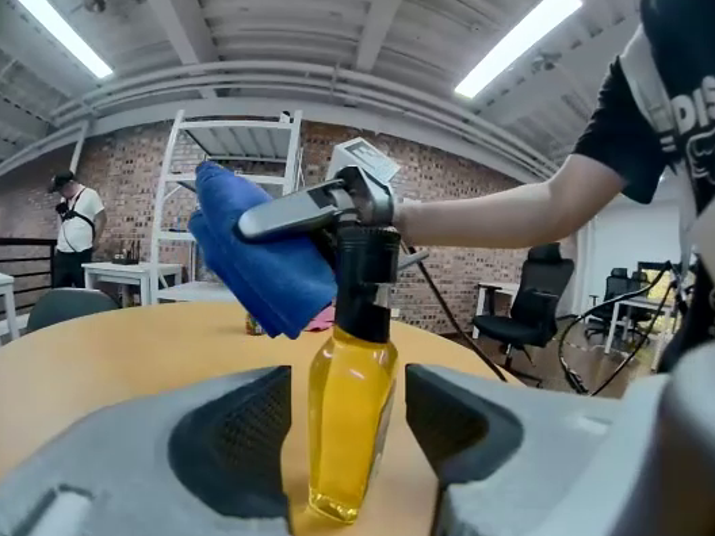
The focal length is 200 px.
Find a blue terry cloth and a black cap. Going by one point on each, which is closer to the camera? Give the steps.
Blue terry cloth: at (282, 283), depth ~ 14.3 cm
Black cap: at (367, 265), depth ~ 8.9 cm
Compare the depths: 8.9 < 14.3
Answer: black cap
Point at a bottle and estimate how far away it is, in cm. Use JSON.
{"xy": [351, 379], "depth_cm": 8.7}
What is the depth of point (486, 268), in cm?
251.4
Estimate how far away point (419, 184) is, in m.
2.206
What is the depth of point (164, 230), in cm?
162.3
